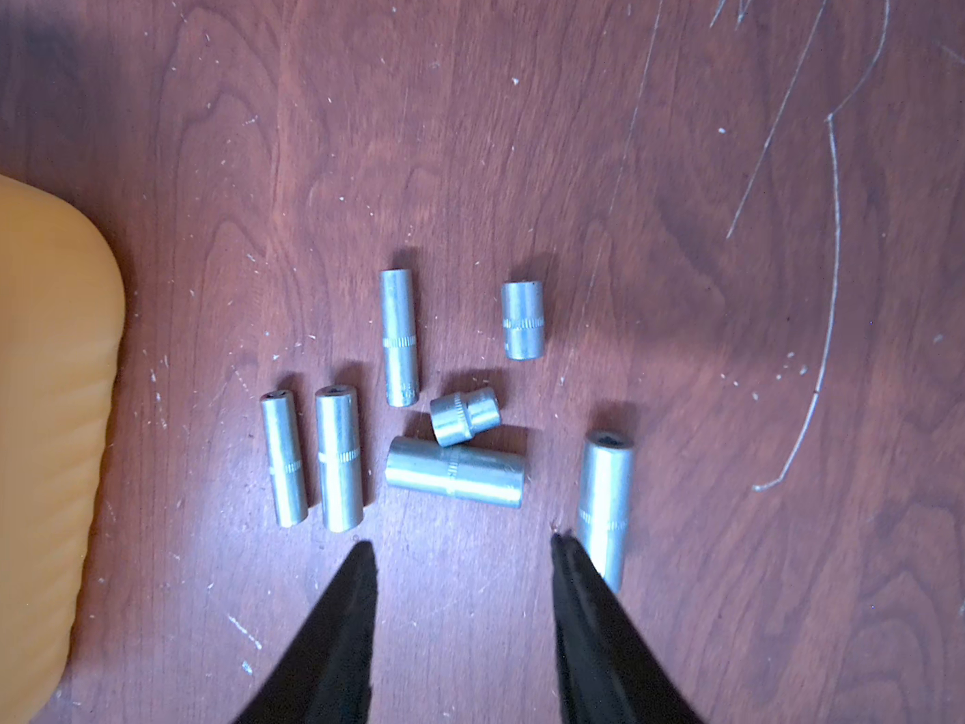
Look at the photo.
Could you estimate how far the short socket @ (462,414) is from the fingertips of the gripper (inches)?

2.4 in

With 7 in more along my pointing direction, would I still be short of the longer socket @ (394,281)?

No

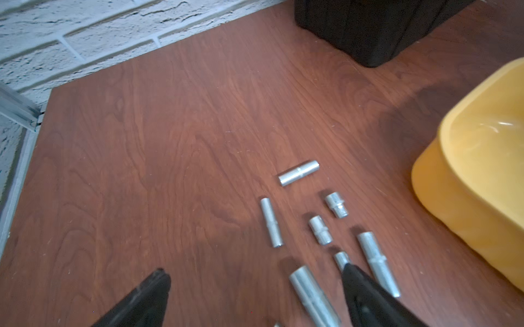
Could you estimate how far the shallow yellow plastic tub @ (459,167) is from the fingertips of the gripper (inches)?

5.9 in

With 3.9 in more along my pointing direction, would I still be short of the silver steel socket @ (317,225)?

No

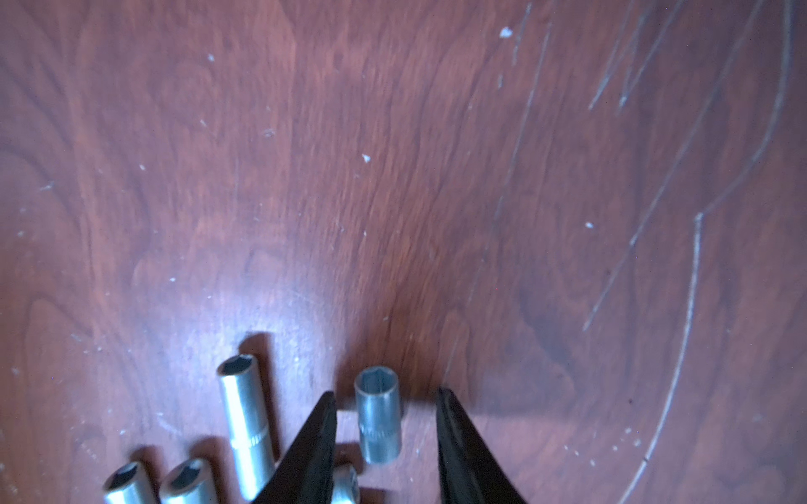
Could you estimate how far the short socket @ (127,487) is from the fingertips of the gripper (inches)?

3.8 in

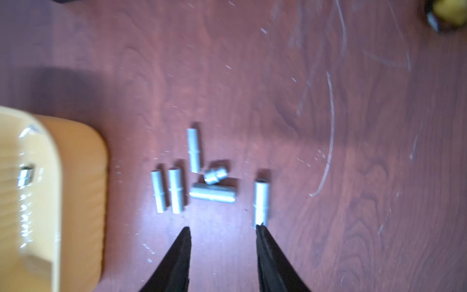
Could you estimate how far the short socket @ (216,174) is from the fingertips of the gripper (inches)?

3.1 in

